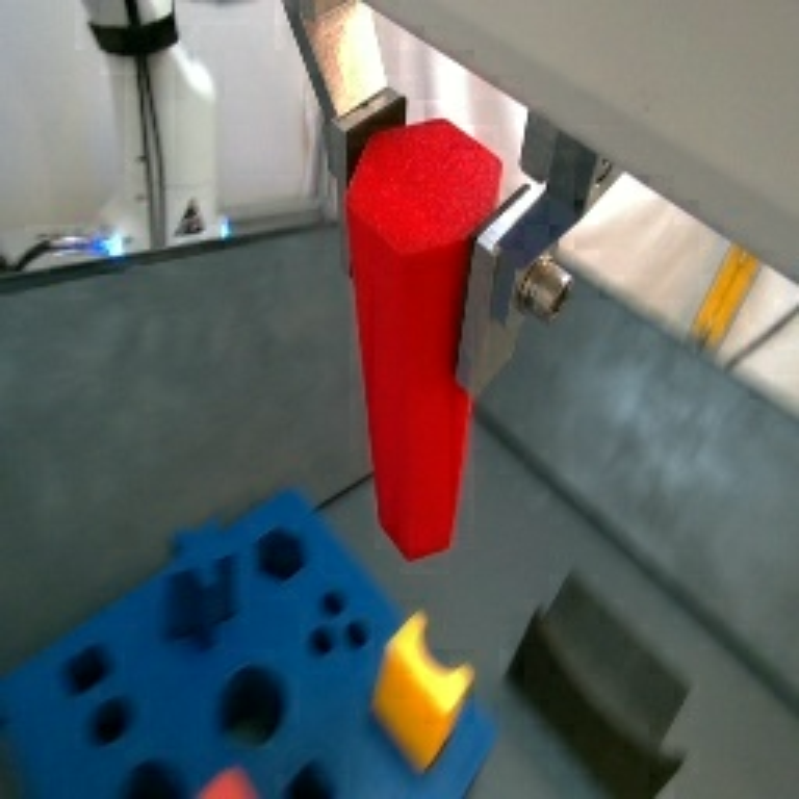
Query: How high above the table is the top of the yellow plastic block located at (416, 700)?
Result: 99 mm
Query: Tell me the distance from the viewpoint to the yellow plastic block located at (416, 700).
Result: 301 mm
